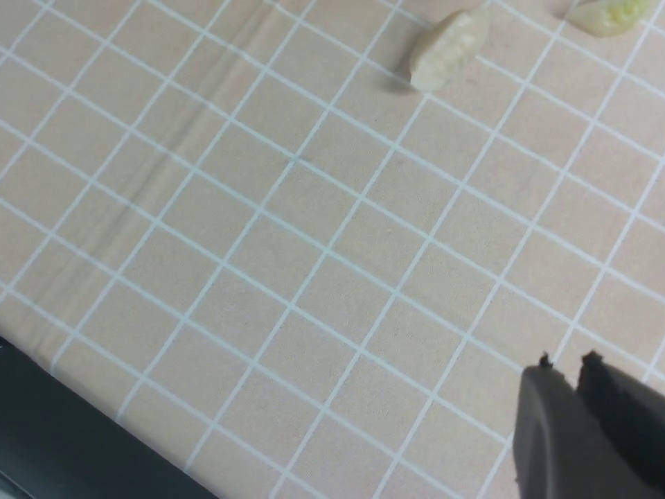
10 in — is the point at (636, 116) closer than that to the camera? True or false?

false

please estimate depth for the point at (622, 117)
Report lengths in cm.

40.1 cm

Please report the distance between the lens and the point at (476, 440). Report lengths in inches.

13.9 in

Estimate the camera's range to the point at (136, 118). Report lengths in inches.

15.7 in

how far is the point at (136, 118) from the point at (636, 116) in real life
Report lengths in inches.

12.4 in

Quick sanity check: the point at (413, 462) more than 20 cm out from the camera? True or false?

true

